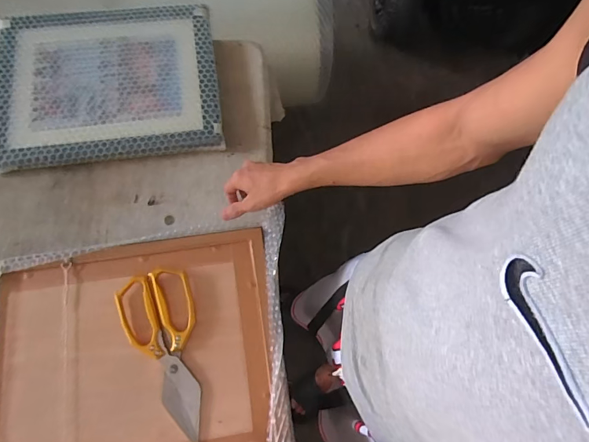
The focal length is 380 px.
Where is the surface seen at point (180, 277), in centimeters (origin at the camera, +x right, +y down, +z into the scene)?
(-16.2, 8.1, 53.9)

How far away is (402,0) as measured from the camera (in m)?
1.477

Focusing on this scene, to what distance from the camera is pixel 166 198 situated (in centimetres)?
61.1

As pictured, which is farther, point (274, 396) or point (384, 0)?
point (384, 0)

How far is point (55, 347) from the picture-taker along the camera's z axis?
19.93 inches

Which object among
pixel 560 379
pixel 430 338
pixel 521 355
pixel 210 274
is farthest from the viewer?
pixel 210 274

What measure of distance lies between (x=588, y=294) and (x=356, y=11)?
194.3 centimetres

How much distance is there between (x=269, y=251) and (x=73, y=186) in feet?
1.100

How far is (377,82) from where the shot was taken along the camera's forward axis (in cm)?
160.1

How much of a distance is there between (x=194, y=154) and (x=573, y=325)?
562mm

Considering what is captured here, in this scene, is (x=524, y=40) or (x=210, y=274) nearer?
(x=210, y=274)

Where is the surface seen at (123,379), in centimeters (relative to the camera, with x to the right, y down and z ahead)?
(-22.9, 21.2, 50.3)

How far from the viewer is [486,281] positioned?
0.233 metres

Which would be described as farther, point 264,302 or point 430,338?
point 264,302

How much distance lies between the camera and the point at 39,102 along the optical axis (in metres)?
0.619

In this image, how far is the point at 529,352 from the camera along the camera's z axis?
19.6 cm

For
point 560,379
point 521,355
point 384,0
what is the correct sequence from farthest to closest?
point 384,0 > point 521,355 > point 560,379

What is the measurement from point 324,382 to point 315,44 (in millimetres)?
936

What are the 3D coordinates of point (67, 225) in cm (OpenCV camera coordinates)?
(-35.1, 0.7, 58.1)

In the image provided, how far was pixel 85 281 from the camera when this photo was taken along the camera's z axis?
0.537 meters

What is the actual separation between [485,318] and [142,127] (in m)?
0.565

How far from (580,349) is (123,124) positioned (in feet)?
2.096

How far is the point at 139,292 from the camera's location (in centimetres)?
52.5
